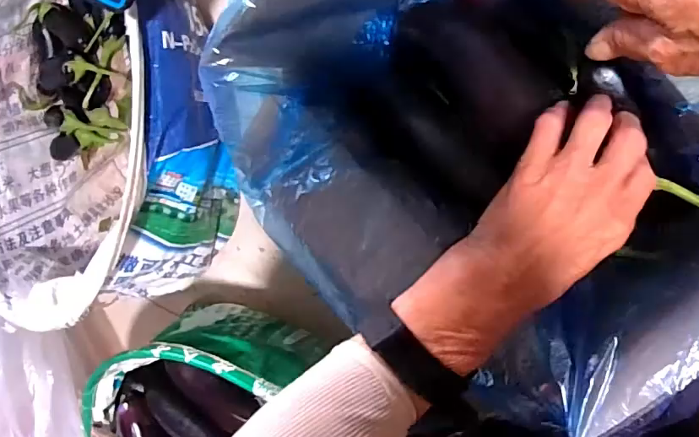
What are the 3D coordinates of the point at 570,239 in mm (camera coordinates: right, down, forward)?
(121, 11, 267)

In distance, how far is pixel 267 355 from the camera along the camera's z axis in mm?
568

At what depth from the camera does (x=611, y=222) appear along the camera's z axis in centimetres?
26.6

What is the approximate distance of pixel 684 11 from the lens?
0.520 feet

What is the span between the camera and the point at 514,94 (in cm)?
34.6

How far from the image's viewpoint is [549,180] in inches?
10.72

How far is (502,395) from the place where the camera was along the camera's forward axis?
0.304 m

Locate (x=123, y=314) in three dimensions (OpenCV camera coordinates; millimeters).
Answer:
(-456, 175, 945)

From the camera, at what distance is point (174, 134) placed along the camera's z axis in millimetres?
551

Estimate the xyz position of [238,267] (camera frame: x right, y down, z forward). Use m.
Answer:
(-0.179, 0.075, 0.819)

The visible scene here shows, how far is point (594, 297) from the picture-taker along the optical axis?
31.6 cm

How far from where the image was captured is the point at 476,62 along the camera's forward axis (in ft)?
1.171
